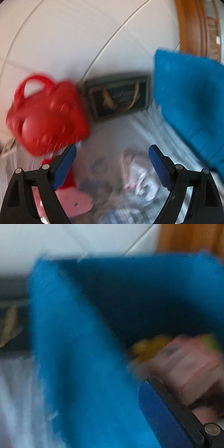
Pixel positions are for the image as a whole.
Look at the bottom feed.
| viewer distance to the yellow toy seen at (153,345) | 53.7 cm |
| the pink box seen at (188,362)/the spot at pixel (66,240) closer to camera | the pink box seen at (188,362) |
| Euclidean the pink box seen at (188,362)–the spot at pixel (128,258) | 20.8 cm |
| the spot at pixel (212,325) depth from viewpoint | 49.5 cm |
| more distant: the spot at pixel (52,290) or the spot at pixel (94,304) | the spot at pixel (94,304) |
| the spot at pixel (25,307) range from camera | 46.8 cm |
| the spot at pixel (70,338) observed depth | 22.9 cm |
